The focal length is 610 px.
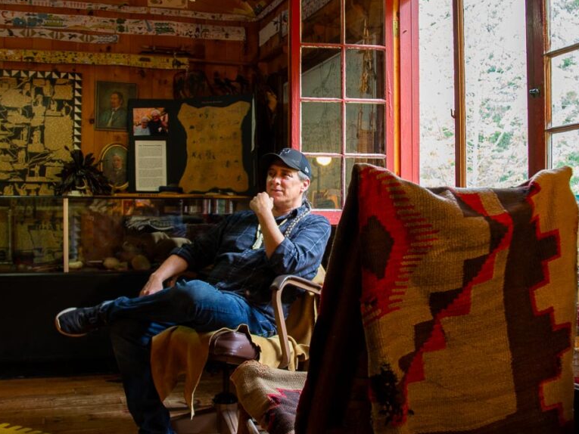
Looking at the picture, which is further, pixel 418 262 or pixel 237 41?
pixel 237 41

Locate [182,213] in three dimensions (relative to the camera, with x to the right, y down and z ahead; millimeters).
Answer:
(-652, -20, 3676)

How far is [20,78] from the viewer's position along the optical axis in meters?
4.90

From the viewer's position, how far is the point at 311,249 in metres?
2.48

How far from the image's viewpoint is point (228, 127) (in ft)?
15.6

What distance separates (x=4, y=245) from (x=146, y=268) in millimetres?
825

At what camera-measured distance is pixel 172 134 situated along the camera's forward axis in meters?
4.91

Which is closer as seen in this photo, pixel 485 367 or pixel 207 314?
pixel 485 367

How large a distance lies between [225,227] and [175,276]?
32 cm

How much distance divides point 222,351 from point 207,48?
12.1ft

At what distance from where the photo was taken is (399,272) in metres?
1.04

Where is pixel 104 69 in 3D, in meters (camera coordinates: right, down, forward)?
(-1.54, -1.22, 5.05)

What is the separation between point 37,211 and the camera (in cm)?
350

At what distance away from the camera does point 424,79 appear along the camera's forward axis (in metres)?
5.25

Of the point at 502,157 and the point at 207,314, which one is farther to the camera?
the point at 502,157

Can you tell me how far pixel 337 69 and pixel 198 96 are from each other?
207 cm

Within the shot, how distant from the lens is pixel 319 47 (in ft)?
11.1

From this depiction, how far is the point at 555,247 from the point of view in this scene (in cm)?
116

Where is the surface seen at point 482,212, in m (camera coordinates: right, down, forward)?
(0.35, -0.01, 1.11)

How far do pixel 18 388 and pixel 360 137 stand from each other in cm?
238

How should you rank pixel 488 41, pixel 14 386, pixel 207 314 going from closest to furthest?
pixel 207 314 → pixel 14 386 → pixel 488 41

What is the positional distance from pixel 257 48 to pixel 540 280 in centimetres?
439

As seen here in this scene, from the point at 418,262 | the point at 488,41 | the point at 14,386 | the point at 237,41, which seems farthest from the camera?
the point at 237,41
